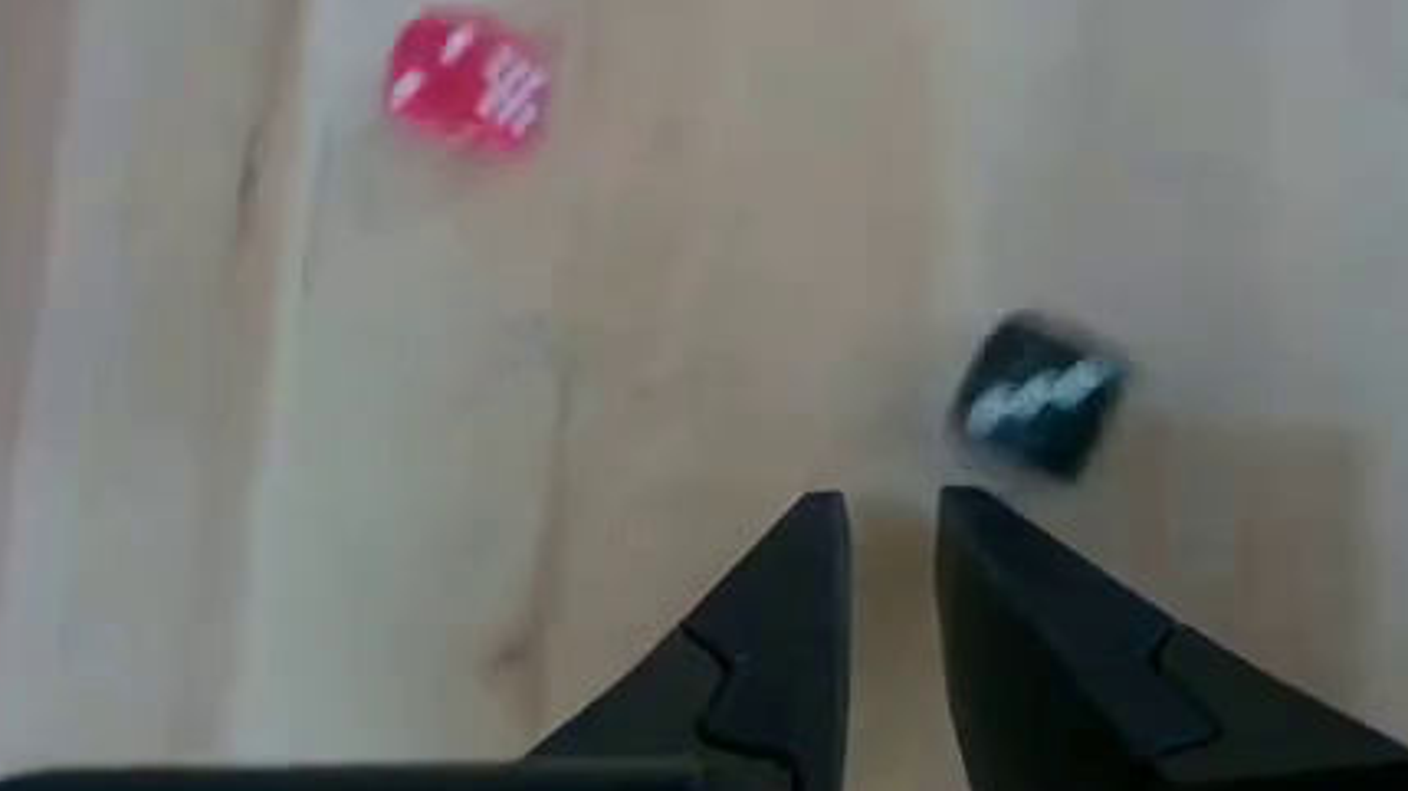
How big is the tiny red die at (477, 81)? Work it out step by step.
True span ~ 1.9 cm
Edges: (392, 53), (544, 104)
Span in pixels = sqrt((544 - 392)**2 + (104 - 53)**2) = 160 px
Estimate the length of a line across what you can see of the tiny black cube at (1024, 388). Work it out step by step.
True span ~ 1.5 cm
Edges: (971, 362), (1103, 428)
Span in pixels = sqrt((1103 - 971)**2 + (428 - 362)**2) = 148 px
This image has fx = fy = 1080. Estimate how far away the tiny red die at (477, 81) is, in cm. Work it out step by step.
Distance = focal length * true span / span in pixels = 1080 * 1.9 / 160 = 12.8 cm
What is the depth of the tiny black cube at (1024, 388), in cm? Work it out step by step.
Distance = focal length * true span / span in pixels = 1080 * 1.5 / 148 = 10.9 cm
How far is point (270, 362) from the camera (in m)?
0.146
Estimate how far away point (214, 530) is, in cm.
14.5
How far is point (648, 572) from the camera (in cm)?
12.6
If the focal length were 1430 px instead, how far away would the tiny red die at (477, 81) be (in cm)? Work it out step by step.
Distance = focal length * true span / span in pixels = 1430 * 1.9 / 160 = 17.0 cm
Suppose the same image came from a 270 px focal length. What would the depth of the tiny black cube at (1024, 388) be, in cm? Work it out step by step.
Distance = focal length * true span / span in pixels = 270 * 1.5 / 148 = 2.7 cm
